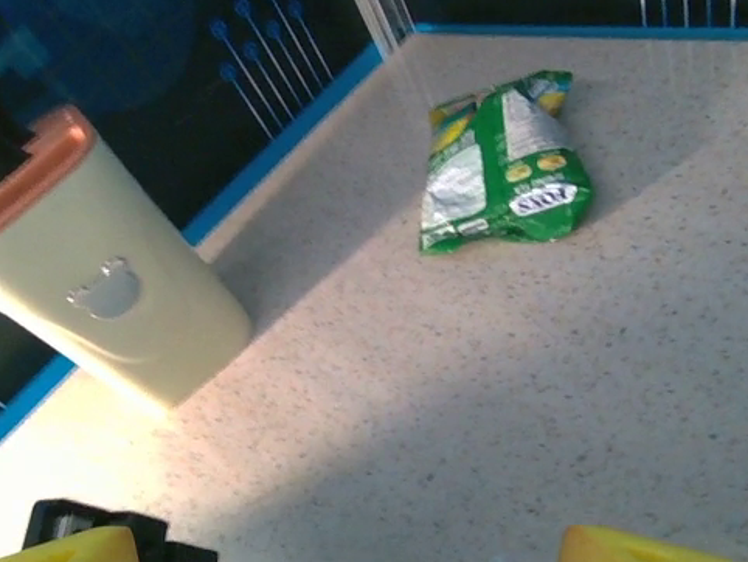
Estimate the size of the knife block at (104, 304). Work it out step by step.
Actual size ≈ 20.8 cm
Edge pixels: (3, 183), (184, 400)
Size in the image = sqrt((184 - 3)^2 + (400 - 183)^2) = 283 px
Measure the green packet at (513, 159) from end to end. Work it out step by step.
Actual size ≈ 11.8 cm
Edge pixels: (429, 169), (576, 152)
Size in the image = sqrt((576 - 429)^2 + (169 - 152)^2) = 148 px
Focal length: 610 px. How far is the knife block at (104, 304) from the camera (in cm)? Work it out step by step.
Distance from the camera = focal length * actual size / size in the image = 610 * 20.8 / 283 = 44.8 cm
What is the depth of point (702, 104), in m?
0.435
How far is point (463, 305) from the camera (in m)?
0.427
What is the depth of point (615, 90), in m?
0.488
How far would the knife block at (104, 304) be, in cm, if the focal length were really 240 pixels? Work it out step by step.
Distance from the camera = focal length * actual size / size in the image = 240 * 20.8 / 283 = 17.6 cm
